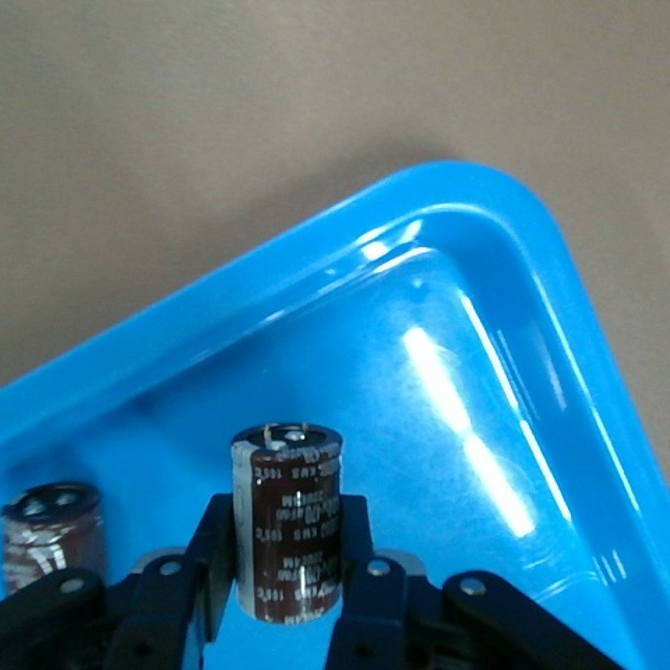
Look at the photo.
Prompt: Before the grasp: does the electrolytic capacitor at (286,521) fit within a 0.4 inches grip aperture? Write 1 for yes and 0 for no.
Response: 0

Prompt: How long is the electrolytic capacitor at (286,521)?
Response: around 2.0 inches

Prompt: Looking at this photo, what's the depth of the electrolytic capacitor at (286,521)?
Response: around 5.4 inches

